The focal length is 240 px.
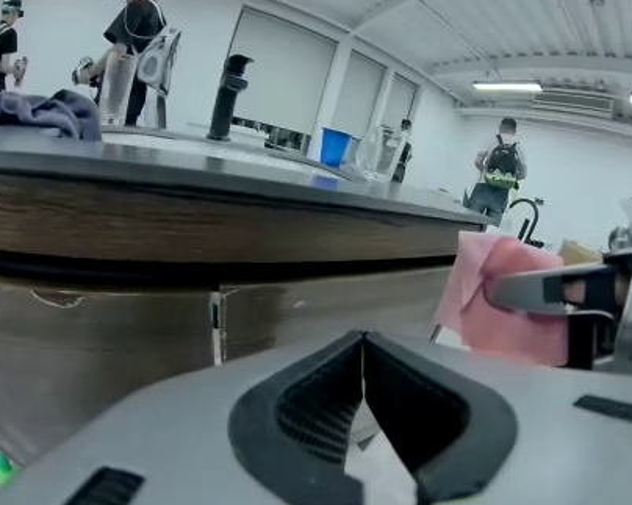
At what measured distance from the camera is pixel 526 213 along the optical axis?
3269 mm

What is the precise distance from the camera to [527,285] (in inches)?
5.33

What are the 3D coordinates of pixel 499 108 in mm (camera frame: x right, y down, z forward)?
(3495, -2743, 3221)

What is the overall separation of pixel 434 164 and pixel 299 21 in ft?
12.577

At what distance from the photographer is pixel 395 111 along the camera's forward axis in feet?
12.546

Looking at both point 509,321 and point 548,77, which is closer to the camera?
point 509,321

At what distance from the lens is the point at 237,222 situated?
6.60 inches

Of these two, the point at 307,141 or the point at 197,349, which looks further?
the point at 307,141

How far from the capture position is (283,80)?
3060 mm

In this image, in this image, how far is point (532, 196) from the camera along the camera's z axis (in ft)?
10.334

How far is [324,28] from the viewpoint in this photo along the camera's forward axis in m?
2.747

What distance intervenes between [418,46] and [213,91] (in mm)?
3300

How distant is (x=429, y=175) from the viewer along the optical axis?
4.635 m

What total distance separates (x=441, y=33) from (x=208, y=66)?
10.921 feet

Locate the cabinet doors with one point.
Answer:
(57,329)

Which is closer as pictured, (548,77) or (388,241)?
(388,241)

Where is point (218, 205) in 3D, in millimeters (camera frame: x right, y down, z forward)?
(-67, -30, 157)

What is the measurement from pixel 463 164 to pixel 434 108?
4.785ft
